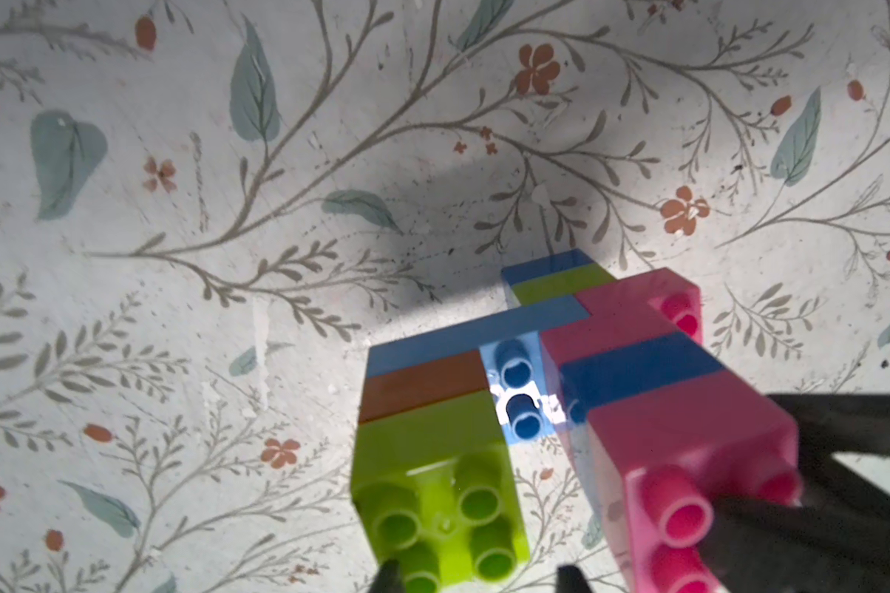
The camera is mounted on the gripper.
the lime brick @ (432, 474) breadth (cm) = 3.0
